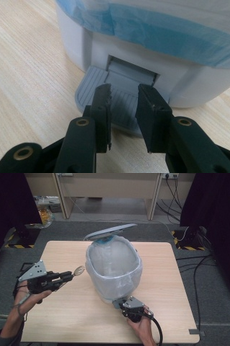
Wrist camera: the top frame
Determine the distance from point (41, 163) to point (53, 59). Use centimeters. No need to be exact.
11 centimeters or so.
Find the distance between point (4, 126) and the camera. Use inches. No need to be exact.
4 inches or so.
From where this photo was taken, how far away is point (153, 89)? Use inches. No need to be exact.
Approximately 4 inches.
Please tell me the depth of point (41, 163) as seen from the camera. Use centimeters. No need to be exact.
I'd estimate 5 centimeters.
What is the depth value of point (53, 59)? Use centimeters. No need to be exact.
Estimated at 15 centimeters.
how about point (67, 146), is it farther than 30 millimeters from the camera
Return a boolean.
true
